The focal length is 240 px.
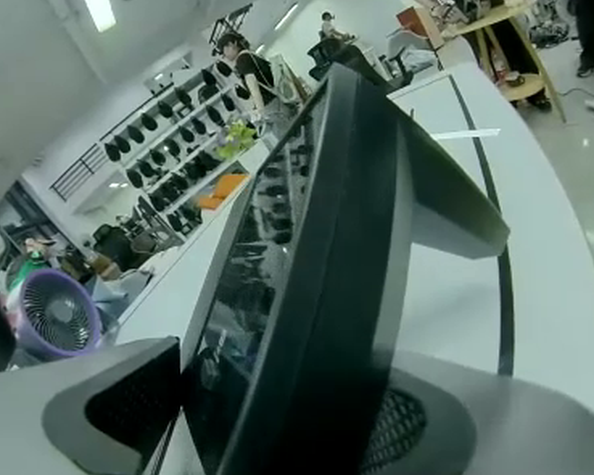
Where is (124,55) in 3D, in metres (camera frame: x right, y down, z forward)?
(-2.383, -2.632, 2.386)

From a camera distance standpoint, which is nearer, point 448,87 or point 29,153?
point 448,87

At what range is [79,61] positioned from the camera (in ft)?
5.725

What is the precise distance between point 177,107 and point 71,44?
4.827 feet

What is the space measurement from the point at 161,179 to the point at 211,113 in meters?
1.075

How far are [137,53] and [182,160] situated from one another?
1.913 m

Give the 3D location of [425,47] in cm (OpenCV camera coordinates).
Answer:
(128.1, -172.5, 183.0)

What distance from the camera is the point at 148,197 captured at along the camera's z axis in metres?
2.588

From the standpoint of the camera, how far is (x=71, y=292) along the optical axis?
0.311m

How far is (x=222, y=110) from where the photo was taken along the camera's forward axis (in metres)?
2.834

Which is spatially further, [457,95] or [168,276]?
[168,276]

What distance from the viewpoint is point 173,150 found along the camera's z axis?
2.613 m

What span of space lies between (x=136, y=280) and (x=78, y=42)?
255.2 cm

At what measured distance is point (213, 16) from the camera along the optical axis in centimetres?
278.4

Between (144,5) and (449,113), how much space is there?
140.50 inches

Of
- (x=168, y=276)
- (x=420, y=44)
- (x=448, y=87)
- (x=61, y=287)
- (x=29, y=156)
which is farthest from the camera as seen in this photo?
(x=29, y=156)

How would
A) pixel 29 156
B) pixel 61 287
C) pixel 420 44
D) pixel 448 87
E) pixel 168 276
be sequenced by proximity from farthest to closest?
pixel 29 156 > pixel 420 44 > pixel 168 276 > pixel 448 87 > pixel 61 287

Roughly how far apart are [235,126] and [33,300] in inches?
22.39

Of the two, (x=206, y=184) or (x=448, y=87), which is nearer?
(x=448, y=87)

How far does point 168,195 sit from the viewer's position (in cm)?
272.2

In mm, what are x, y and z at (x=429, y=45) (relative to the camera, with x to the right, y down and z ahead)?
(1313, -1739, 1817)

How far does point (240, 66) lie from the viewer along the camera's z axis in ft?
5.213

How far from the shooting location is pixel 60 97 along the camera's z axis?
6.395 ft
